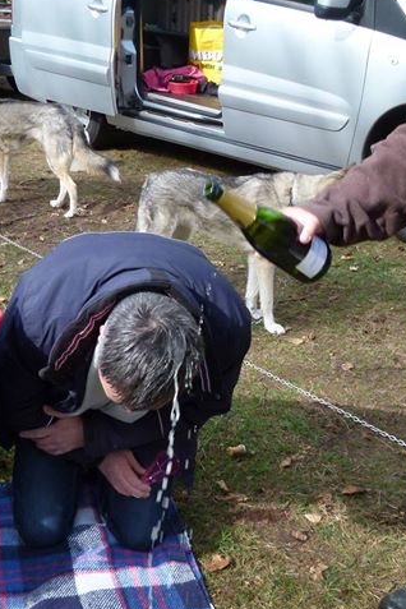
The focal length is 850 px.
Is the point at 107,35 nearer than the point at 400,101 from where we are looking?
No

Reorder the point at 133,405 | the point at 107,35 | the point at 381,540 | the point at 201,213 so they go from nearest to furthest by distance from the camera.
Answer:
the point at 133,405 < the point at 381,540 < the point at 201,213 < the point at 107,35

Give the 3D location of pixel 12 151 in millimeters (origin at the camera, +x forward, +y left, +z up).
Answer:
(7356, 1674, 1344)

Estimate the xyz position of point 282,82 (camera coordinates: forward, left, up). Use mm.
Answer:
(6315, -593, 1658)

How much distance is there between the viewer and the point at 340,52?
590cm

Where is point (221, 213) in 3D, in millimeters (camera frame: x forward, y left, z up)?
(5090, -110, 546)

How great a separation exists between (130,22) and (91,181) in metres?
1.49

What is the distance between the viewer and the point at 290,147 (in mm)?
6436

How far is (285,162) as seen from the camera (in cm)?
654

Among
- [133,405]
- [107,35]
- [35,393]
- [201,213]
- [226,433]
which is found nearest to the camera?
[133,405]

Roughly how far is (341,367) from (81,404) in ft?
6.96

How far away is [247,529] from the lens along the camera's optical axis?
332cm

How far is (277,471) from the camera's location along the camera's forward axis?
3683mm

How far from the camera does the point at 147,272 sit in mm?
2510

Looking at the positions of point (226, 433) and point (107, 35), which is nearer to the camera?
point (226, 433)

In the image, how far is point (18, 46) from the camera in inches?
348

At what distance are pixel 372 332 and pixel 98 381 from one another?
2.68m

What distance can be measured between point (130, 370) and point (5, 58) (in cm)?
941

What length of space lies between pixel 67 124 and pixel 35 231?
106 centimetres

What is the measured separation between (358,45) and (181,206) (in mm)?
1762

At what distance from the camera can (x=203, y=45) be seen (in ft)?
29.4

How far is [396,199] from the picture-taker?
2465mm

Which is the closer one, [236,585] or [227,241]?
[236,585]
